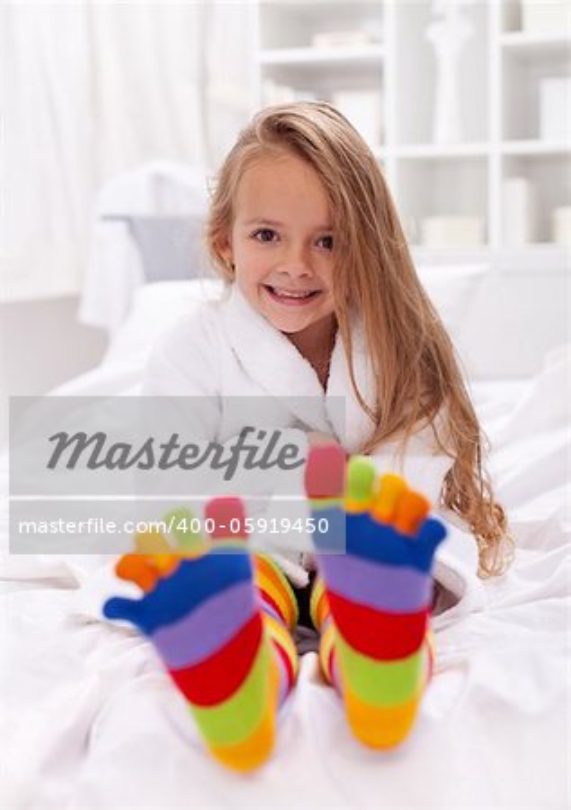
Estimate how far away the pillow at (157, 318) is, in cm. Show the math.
Opposite edges: (107, 364), (207, 278)
True size ≈ 24.8 cm
Size in pixels = sqrt((207 - 107)^2 + (364 - 278)^2) = 132 px
Focal length ≈ 1120 px
Depth = focal length * true size / size in pixels = 1120 * 24.8 / 132 = 210.4 cm
